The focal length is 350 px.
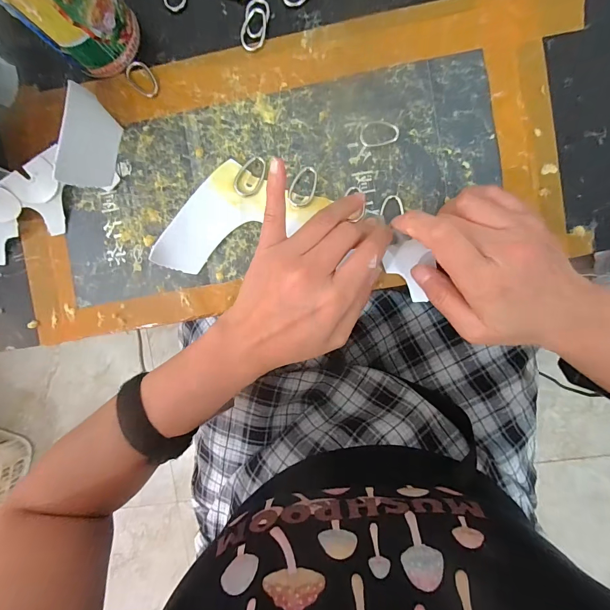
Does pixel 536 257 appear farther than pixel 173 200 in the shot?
No

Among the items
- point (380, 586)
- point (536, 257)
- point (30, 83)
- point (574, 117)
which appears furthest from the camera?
point (30, 83)

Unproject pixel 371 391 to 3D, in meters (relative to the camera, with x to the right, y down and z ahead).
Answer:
(0.076, 0.099, 0.401)

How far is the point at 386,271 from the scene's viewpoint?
0.273 meters

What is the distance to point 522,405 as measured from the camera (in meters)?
0.396

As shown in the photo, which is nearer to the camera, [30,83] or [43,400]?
[30,83]

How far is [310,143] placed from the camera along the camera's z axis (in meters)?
0.278

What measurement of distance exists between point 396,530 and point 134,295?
26.2 cm

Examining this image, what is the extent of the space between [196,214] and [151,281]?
7.0cm

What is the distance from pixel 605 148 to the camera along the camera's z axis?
0.255 m

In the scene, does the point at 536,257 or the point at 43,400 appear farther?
the point at 43,400

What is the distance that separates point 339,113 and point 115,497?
0.351 metres

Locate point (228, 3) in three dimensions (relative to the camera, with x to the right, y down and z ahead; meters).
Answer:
(-0.061, -0.241, 0.281)

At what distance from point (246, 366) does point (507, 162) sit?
246mm

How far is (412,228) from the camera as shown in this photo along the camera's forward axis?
0.714 ft

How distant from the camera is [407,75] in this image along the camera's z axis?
26.7 cm

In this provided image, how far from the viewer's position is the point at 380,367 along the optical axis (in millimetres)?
447

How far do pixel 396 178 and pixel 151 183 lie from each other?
0.651ft

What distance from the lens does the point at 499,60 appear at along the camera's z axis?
0.260m

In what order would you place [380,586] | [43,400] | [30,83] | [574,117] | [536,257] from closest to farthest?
1. [380,586]
2. [536,257]
3. [574,117]
4. [30,83]
5. [43,400]

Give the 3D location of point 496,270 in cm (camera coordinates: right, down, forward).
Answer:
(11.5, -2.1, 20.9)

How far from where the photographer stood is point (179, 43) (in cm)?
29.0

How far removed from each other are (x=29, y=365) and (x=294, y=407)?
116.7 cm
